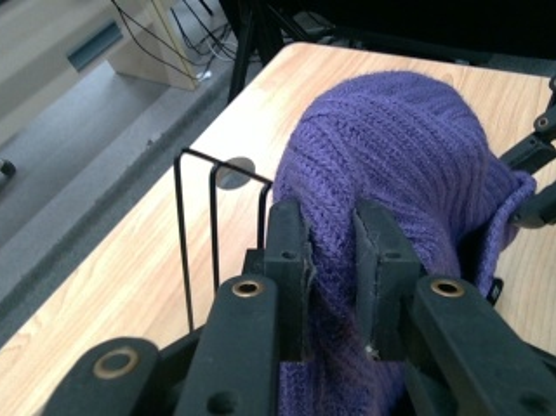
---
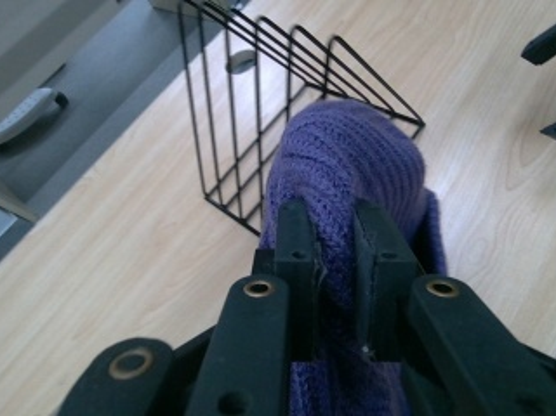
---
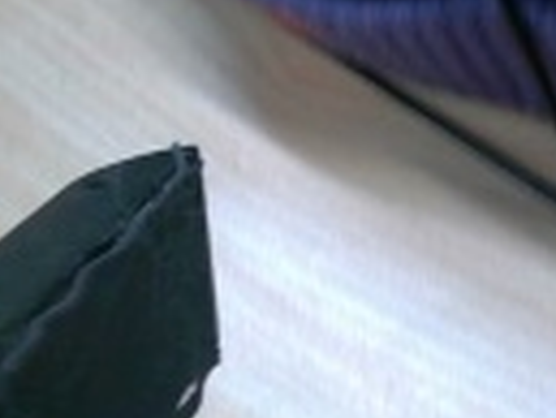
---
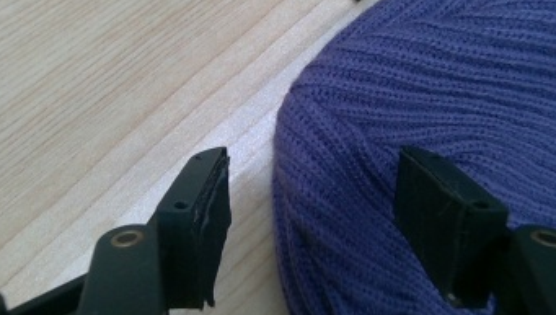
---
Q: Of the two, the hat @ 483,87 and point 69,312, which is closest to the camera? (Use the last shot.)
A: point 69,312
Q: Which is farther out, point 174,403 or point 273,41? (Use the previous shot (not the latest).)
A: point 273,41
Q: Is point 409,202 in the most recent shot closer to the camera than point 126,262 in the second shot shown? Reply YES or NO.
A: YES
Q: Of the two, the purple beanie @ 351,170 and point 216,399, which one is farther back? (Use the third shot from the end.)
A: purple beanie @ 351,170
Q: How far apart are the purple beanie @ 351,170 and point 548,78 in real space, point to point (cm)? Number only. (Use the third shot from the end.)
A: 36.7
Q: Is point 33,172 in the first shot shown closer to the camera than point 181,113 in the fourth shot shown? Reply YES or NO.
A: NO
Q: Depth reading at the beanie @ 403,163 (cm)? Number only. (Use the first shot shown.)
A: 11.9
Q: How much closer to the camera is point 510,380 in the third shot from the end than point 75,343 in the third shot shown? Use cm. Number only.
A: 2.8
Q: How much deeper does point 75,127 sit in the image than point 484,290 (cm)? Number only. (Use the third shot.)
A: 4.8
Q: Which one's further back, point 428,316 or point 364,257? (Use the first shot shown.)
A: point 364,257
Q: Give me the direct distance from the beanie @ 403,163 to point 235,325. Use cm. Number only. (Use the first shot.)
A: 8.2
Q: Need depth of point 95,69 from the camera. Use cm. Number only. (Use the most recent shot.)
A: 13.8
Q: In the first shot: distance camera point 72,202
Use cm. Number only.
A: 136.2
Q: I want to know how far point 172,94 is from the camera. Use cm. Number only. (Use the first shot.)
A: 160.2
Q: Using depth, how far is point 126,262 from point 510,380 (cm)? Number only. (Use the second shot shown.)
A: 42.3
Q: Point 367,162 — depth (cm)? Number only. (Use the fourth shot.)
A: 9.9
